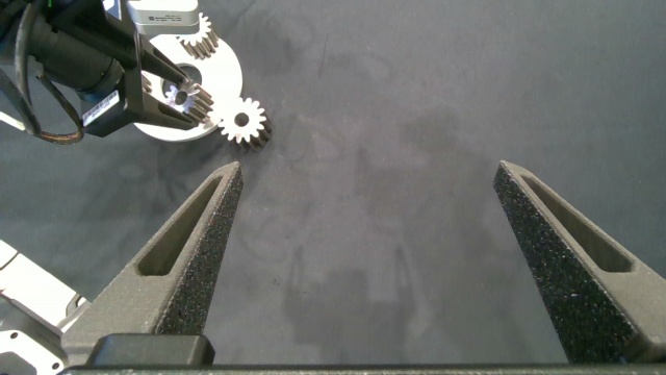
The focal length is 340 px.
the surface at (455, 94) distance from lens ... 38.5 cm
distance from the surface at (301, 85) to the surface at (246, 78) ... 6.6 cm
distance camera to the surface at (301, 85) ... 39.2 cm
estimated depth of the surface at (246, 78) ... 39.5 cm
estimated depth of the surface at (420, 19) ... 40.6 cm
farther of the surface at (93, 278) and the surface at (206, 263) ... The surface at (93, 278)
dist the surface at (420, 19) to the surface at (206, 263) ... 41.0 cm
the surface at (207, 330) range from camera ... 33.9 cm
